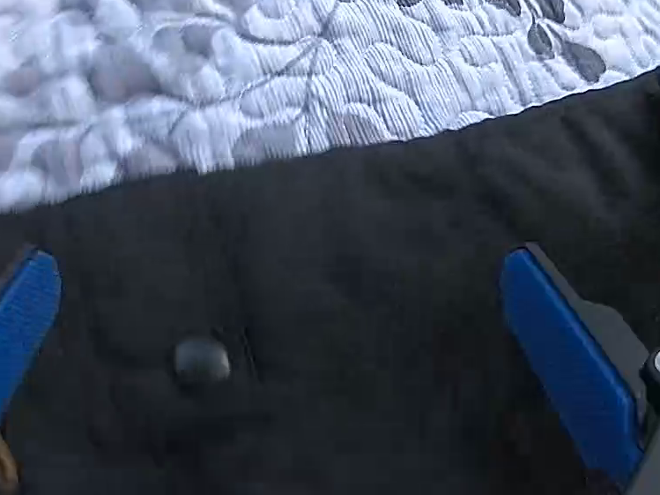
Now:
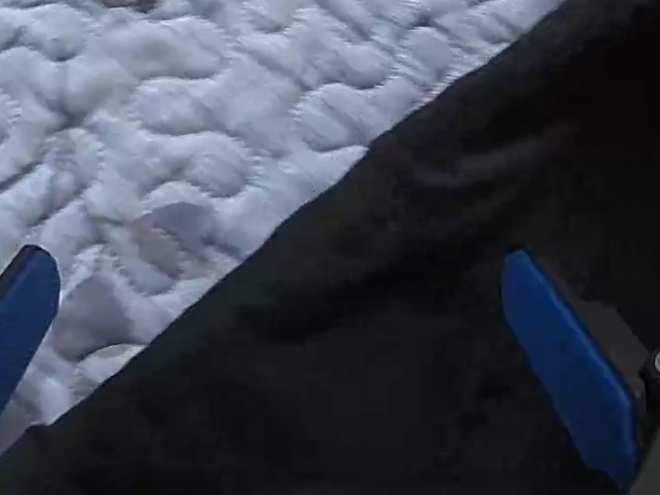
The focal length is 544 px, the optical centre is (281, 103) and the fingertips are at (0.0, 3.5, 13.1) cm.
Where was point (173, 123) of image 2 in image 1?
[386, 75]
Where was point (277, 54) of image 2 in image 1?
[467, 77]
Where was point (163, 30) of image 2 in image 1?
[408, 22]
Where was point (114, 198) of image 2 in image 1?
[329, 91]
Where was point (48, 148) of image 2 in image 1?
[304, 40]
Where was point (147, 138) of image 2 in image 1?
[367, 72]
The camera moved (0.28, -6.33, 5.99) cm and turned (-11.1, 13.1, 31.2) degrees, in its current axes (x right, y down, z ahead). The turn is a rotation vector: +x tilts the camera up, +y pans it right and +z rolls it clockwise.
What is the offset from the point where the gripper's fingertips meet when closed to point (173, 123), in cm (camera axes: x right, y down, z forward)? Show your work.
Same point in image 1: (386, 75)
Lens distortion: small
With the camera's turn undone = (386, 75) rotated by (11.1, -13.1, -31.2) degrees = (209, -46)
Disparity in y = -46 - 123 = -169 px
Pixels from centre = -46 - 103 = -149 px
Depth = (focal length × move down - pixels from centre × move ahead) / disparity = (544 × (-6.33) - (-149) × 5.99) / (-169) = (-3443.52 - (-892.51)) / (-169) = -2551.01 / (-169) = 15.1 cm
Right of the camera = (x - centre x) × depth / focal length = (173 - 281) × 15.1 / 544 = -3.0 cm
Down from the camera = (y - centre y) × depth / focal length = (123 - 103) × 15.1 / 544 = 0.6 cm
Offset = (right, down, depth) - fingertips = (-3.0, 0.6, 15.1) - (0.0, 3.5, 13.1) = (-3.0, -2.9, 2.0) cm
Between the fingers? no
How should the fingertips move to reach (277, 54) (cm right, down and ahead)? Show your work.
Same point in image 1: (467, 77)
Lens distortion: small
With the camera's turn undone = (467, 77) rotated by (11.1, -13.1, -31.2) degrees = (279, -83)
Disparity in y = -83 - 54 = -137 px
Pixels from centre = -83 - 103 = -186 px
Depth = (focal length × move down - pixels from centre × move ahead) / disparity = (544 × (-6.33) - (-186) × 5.99) / (-137) = (-3443.52 - (-1114.14)) / (-137) = -2329.38 / (-137) = 17.0 cm
Right of the camera = (x - centre x) × depth / focal length = (277 - 281) × 17.0 / 544 = -0.1 cm
Down from the camera = (y - centre y) × depth / focal length = (54 - 103) × 17.0 / 544 = -1.5 cm
Offset = (right, down, depth) - fingertips = (-0.1, -1.5, 17.0) - (0.0, 3.5, 13.1) = (-0.1, -5.0, 3.9) cm
Between the fingers? no
